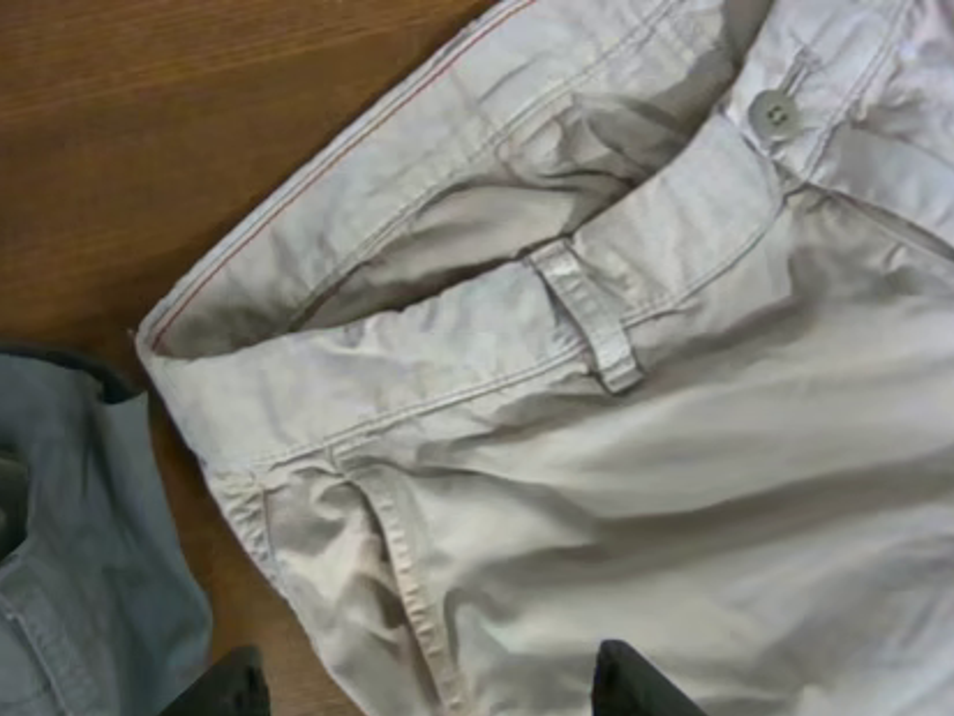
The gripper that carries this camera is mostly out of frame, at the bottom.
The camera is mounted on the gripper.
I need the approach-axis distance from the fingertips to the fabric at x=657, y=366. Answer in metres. The fabric at x=657, y=366 is 0.174 metres ahead.
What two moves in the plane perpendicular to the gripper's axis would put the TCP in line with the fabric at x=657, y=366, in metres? It's 0.078 metres to the right and 0.028 metres down.
